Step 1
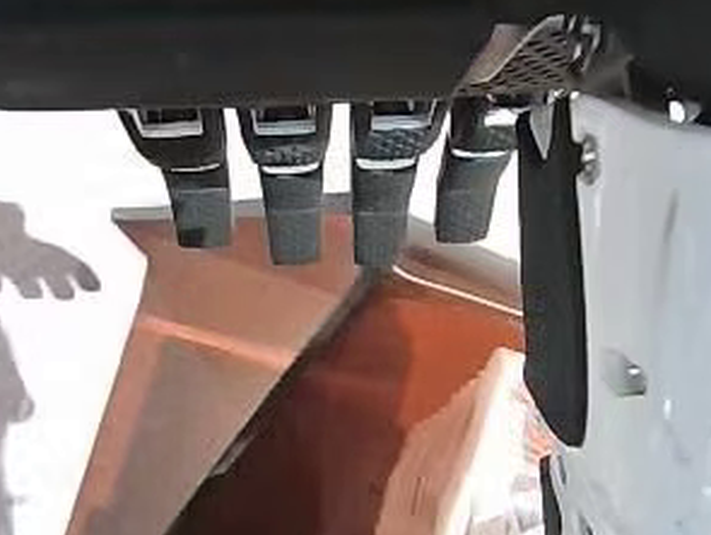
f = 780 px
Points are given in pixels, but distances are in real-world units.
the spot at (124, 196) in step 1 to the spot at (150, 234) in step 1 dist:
1.4 in
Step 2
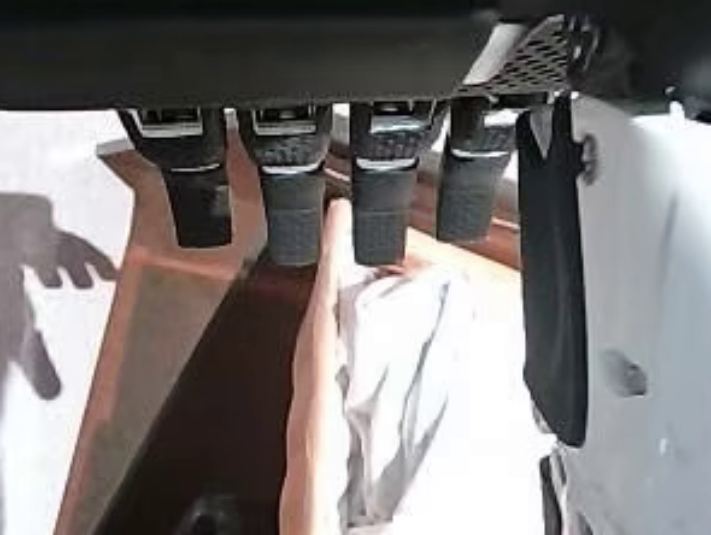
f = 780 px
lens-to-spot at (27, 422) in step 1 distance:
21.8 in
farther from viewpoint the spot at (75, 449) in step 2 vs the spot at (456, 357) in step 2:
the spot at (75, 449) in step 2
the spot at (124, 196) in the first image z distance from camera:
24.2 in
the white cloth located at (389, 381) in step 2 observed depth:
12.0 in
